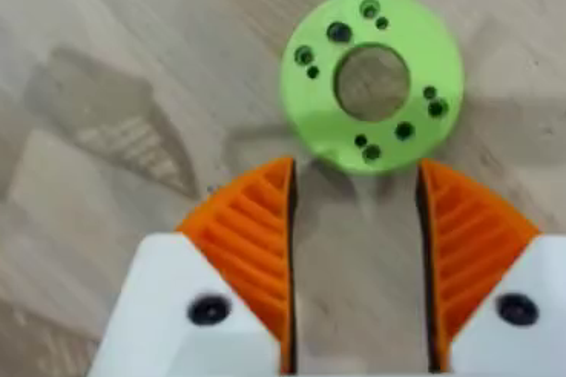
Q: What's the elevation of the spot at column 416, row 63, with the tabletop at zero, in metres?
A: 0.019 metres
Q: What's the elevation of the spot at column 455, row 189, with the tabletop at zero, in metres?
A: 0.136 metres
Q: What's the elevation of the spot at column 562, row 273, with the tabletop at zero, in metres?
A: 0.169 metres
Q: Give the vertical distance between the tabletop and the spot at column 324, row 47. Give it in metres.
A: 0.019 metres
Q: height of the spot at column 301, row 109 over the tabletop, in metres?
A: 0.019 metres
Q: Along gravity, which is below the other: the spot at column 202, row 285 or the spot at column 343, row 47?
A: the spot at column 343, row 47
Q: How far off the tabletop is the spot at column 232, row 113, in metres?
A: 0.000 metres
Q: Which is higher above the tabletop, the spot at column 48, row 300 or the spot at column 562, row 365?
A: the spot at column 562, row 365
